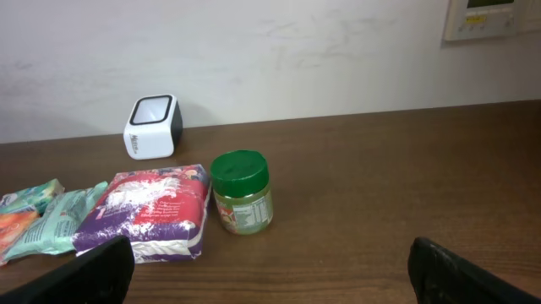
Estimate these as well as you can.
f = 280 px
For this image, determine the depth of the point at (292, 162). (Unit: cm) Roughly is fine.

47 centimetres.

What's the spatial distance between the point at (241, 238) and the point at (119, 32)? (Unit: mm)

483 millimetres.

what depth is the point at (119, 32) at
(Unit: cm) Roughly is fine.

54 centimetres.

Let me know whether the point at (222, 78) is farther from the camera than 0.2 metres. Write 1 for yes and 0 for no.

1

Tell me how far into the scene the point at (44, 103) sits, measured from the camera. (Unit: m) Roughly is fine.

0.62 metres.

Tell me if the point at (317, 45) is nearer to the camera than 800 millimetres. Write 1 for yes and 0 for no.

1

